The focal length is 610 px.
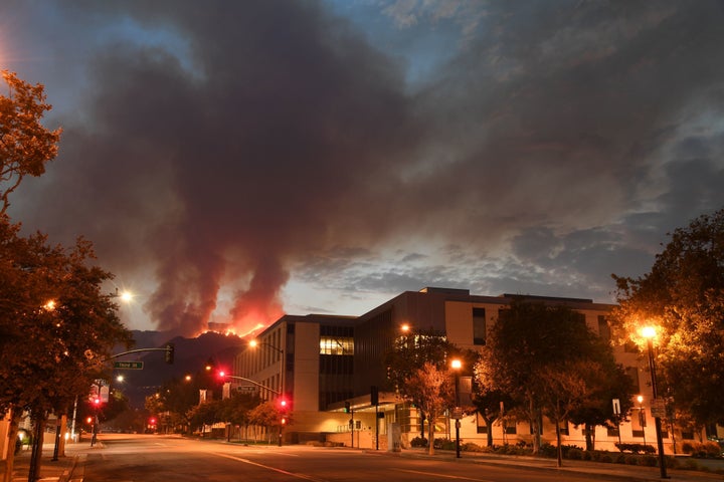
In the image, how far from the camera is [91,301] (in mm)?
19719

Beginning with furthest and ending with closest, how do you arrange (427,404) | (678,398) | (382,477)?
(427,404) → (678,398) → (382,477)

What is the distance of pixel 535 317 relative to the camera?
47.5m

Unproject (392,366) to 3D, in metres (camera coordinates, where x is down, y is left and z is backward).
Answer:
(10.81, -2.65, -52.72)

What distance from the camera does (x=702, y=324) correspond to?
24.2 meters

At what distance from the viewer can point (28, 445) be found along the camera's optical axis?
216 feet

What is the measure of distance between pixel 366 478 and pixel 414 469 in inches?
257

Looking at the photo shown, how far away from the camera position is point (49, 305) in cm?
1759

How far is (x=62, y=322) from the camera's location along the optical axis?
725 inches

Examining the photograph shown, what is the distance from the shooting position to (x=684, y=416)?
38.0 metres

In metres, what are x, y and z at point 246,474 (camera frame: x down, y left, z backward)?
(9.65, 4.75, -25.20)

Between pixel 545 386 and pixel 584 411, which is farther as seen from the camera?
pixel 584 411

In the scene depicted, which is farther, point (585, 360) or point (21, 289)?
point (585, 360)

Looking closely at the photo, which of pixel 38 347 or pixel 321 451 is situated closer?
pixel 38 347

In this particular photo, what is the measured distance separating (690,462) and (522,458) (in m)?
12.1

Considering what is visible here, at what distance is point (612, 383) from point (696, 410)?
32.5 m

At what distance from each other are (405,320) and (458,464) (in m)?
44.4

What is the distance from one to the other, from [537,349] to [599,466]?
14.2 metres

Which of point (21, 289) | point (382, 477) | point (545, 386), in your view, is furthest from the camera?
point (545, 386)

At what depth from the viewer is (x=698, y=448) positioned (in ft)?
187

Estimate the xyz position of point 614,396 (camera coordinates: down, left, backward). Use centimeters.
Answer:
(1540, -2507, -6050)

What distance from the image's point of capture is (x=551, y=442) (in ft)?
231

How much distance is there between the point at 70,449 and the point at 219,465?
39.8m
